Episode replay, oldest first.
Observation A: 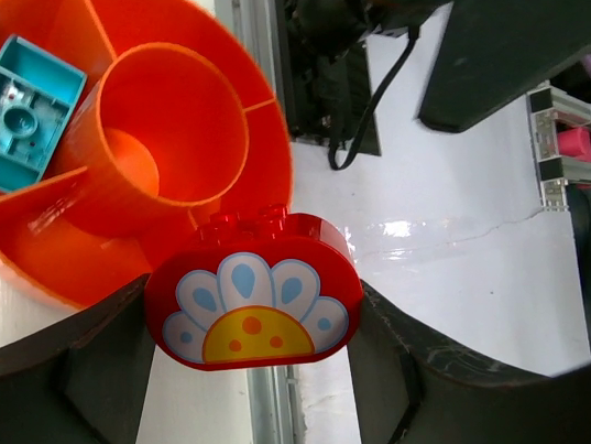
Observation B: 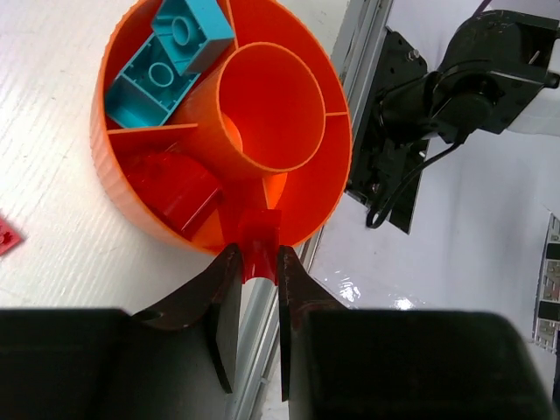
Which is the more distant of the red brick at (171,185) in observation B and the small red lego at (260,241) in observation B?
the red brick
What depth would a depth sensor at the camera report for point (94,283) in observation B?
225 millimetres
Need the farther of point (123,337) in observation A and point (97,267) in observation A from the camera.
point (97,267) in observation A
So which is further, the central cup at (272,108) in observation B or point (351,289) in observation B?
point (351,289) in observation B
